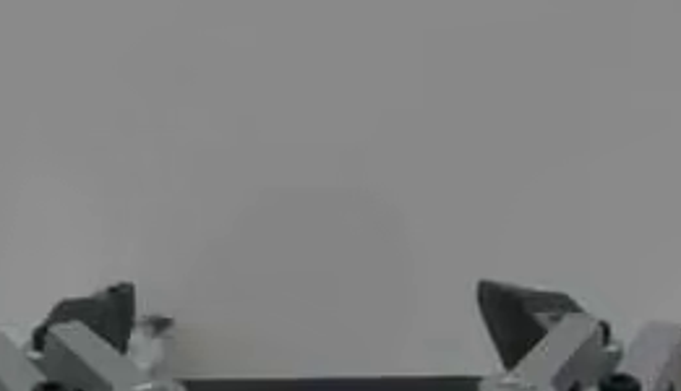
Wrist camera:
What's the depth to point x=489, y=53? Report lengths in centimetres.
64.0cm

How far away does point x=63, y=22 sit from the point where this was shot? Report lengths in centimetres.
68.2cm

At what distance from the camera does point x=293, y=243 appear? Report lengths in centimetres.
69.1cm

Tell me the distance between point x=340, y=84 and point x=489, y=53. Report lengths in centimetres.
11.4cm

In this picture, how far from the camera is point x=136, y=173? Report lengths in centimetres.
69.9cm

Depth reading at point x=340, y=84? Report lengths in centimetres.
66.0cm

